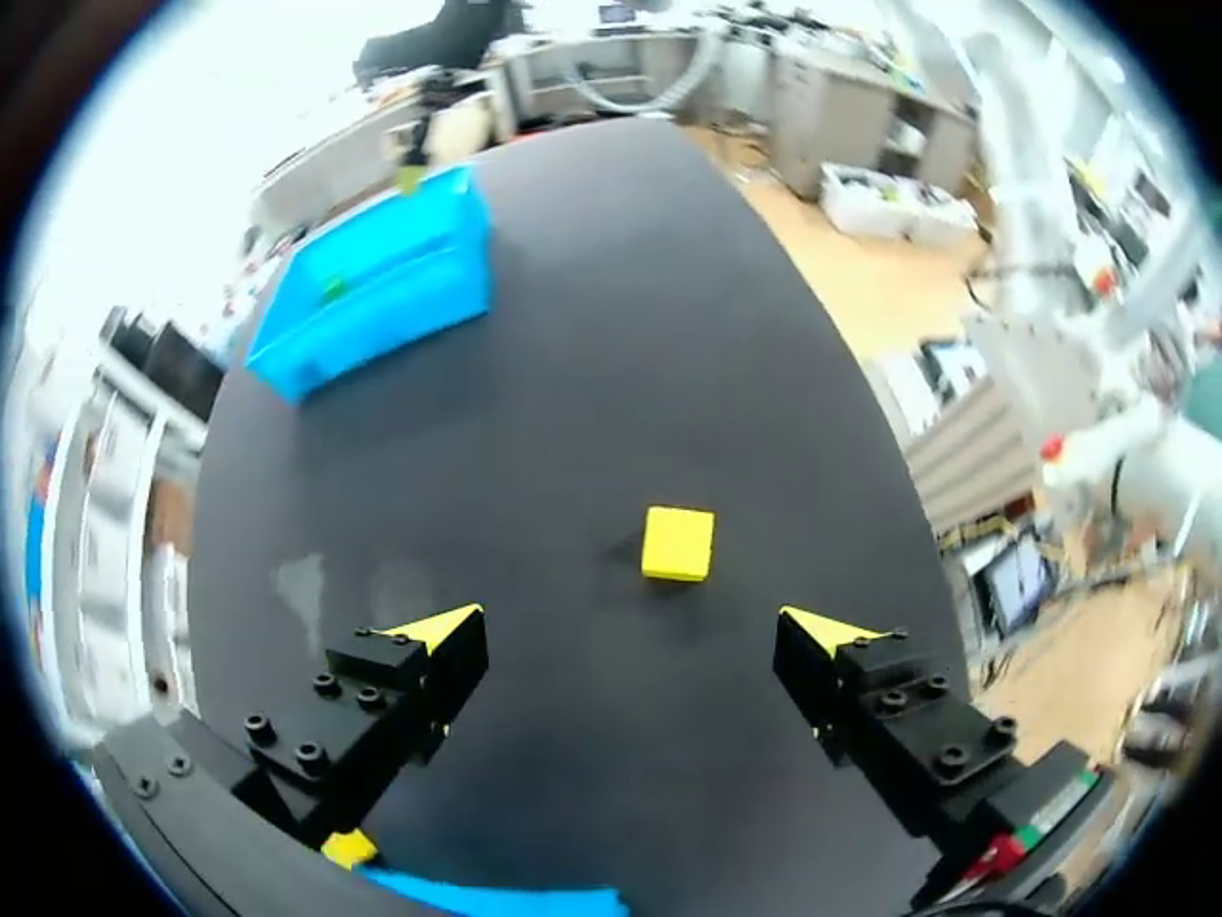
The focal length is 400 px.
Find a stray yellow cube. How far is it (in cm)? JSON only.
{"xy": [676, 553], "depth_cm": 18.2}
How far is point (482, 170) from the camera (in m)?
0.41
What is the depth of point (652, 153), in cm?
38.5
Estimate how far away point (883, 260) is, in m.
1.35
